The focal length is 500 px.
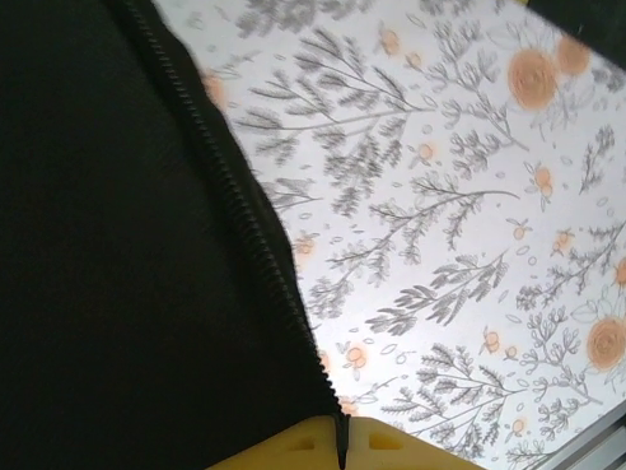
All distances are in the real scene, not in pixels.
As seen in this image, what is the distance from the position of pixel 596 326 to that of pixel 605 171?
0.375 feet

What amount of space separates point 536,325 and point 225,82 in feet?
0.845

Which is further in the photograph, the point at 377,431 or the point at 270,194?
the point at 270,194

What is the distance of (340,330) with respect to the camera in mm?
291

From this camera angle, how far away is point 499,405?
1.081 ft

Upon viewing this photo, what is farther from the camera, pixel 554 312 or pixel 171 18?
pixel 554 312

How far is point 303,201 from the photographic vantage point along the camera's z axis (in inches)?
11.09

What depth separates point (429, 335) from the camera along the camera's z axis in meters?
0.310

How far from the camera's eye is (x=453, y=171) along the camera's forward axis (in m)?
0.312

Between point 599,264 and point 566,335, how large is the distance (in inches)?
2.32

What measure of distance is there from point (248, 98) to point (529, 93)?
0.623ft

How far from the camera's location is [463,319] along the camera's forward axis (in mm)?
318

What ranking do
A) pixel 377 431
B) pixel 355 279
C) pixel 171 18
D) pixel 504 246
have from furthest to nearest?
pixel 504 246 > pixel 355 279 > pixel 171 18 > pixel 377 431

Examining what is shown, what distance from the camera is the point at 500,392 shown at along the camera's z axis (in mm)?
329

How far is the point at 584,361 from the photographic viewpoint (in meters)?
0.353

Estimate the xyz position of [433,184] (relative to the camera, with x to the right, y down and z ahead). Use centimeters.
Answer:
(7.5, -3.1, 30.8)

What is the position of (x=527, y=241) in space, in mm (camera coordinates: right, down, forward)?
(146, 4, 332)
